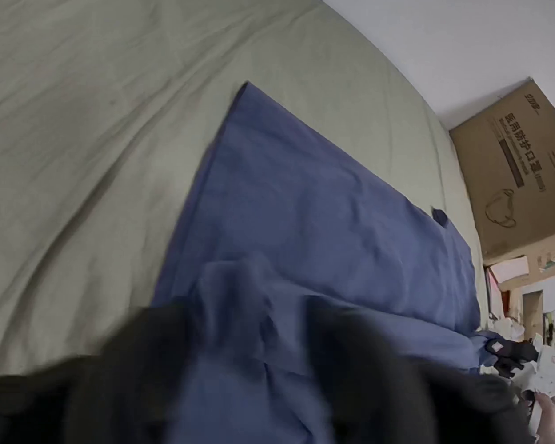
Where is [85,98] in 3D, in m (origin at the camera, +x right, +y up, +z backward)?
(-0.138, 0.088, -0.132)

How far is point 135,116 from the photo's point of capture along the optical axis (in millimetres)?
153

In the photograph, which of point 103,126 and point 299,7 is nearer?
point 103,126

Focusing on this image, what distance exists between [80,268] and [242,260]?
0.099 metres

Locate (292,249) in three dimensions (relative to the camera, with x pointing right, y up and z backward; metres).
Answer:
(0.012, -0.022, -0.200)

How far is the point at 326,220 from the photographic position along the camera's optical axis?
0.764 ft

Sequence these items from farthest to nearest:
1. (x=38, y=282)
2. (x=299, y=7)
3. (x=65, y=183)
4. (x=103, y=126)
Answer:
(x=299, y=7), (x=103, y=126), (x=65, y=183), (x=38, y=282)

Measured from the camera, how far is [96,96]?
13.7 centimetres

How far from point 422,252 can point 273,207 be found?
0.228 metres

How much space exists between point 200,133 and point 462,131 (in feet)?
3.771

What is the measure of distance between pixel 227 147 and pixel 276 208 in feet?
0.206

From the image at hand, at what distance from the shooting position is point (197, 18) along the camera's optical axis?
8.81 inches

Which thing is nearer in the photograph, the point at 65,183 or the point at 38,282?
the point at 38,282

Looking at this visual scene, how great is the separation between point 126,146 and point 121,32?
0.444 ft

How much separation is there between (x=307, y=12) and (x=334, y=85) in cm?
27.2

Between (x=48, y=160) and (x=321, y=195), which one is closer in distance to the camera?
(x=48, y=160)

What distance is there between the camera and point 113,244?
4.98 inches

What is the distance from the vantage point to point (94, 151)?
0.428 feet

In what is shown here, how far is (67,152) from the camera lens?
11.9cm

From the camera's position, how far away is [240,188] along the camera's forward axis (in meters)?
0.188

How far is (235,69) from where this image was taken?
9.01 inches

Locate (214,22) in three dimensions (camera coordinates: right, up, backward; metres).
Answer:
(-0.072, 0.246, -0.239)

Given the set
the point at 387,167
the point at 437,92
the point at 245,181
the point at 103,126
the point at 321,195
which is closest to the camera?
the point at 103,126
